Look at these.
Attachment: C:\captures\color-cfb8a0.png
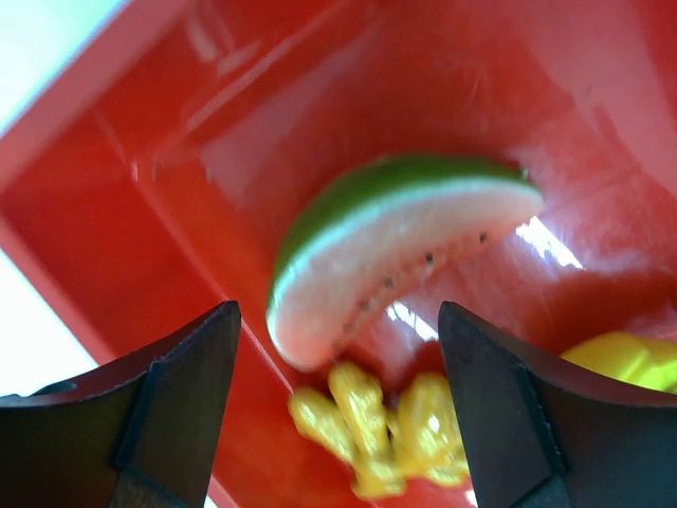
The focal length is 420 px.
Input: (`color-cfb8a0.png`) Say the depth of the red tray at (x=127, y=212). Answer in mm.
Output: Approx. 213 mm.
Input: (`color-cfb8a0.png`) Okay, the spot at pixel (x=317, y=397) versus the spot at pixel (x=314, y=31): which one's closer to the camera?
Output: The spot at pixel (x=314, y=31).
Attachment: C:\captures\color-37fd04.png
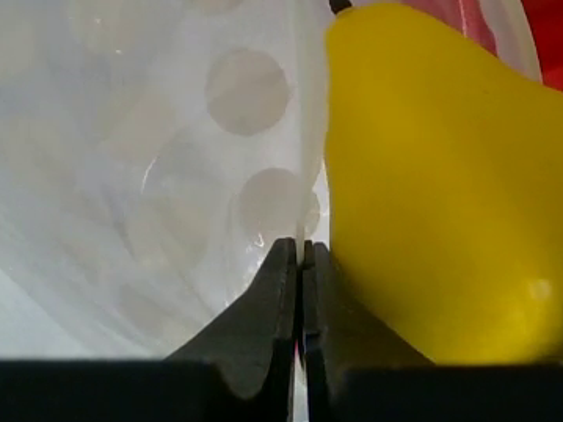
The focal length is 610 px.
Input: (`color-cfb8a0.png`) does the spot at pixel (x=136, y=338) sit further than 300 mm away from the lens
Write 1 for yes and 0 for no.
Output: 0
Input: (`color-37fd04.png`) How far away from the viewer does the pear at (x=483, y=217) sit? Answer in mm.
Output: Approx. 114 mm.
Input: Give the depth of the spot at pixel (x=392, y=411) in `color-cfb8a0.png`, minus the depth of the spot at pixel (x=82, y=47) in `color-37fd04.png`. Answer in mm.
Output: -56 mm.
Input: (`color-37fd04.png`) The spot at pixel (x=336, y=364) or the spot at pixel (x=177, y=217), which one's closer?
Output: The spot at pixel (x=336, y=364).
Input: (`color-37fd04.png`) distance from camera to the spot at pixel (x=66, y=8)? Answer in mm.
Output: Approx. 284 mm.
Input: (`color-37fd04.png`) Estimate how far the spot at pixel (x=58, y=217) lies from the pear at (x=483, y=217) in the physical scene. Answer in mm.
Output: Approx. 246 mm.
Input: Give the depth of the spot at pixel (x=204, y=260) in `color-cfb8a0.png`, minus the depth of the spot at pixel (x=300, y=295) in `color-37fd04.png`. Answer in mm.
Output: 127 mm.
